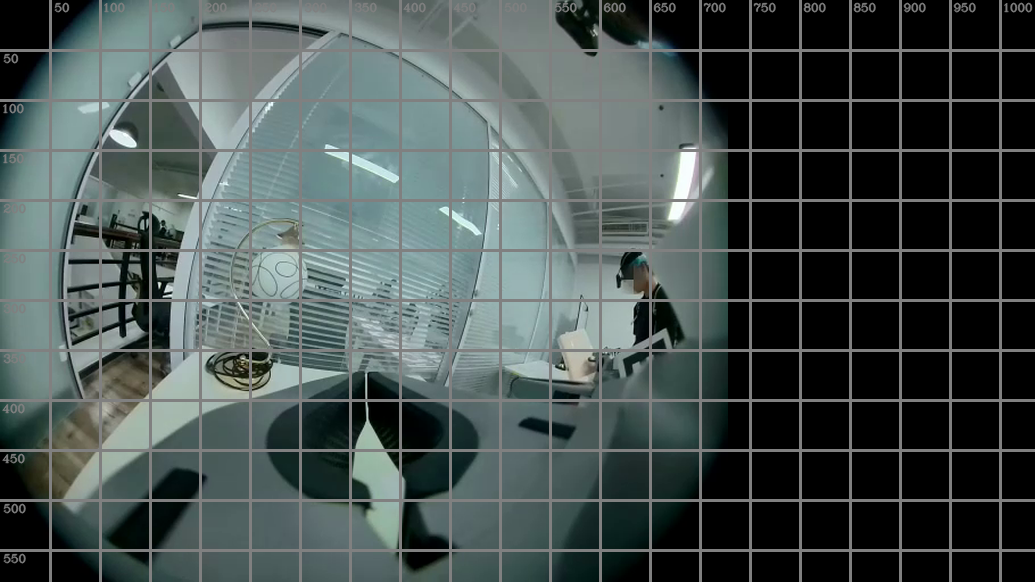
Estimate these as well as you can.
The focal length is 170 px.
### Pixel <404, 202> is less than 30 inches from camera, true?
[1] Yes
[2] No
1

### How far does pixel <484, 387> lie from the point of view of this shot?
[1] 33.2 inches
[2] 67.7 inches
1

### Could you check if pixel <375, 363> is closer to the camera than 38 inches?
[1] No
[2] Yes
2

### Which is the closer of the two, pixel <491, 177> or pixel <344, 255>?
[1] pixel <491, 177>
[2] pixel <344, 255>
2

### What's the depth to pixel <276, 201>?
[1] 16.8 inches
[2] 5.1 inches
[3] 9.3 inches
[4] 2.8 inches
1

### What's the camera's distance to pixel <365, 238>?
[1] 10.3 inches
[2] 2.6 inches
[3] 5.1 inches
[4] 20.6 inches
4

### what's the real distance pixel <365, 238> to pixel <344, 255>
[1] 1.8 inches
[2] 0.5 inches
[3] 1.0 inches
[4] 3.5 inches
4

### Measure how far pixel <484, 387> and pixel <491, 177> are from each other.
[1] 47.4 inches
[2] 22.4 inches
1

